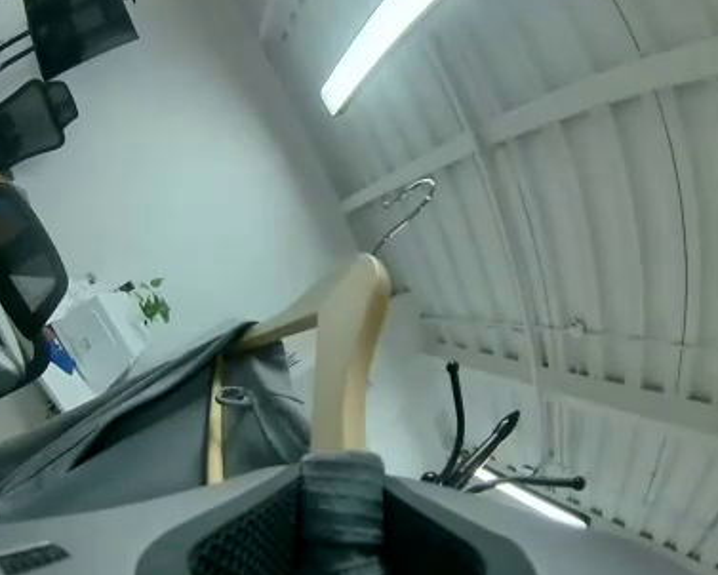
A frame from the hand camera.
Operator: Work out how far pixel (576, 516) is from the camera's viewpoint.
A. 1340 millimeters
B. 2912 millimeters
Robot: A
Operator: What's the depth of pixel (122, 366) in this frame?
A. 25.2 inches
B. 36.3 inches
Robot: B
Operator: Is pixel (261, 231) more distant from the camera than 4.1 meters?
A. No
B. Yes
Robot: A
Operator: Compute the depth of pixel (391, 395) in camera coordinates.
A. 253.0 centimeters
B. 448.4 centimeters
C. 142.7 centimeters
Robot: A
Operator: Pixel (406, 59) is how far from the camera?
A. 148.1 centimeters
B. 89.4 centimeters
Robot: A
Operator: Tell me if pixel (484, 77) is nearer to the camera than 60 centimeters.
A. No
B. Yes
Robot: A
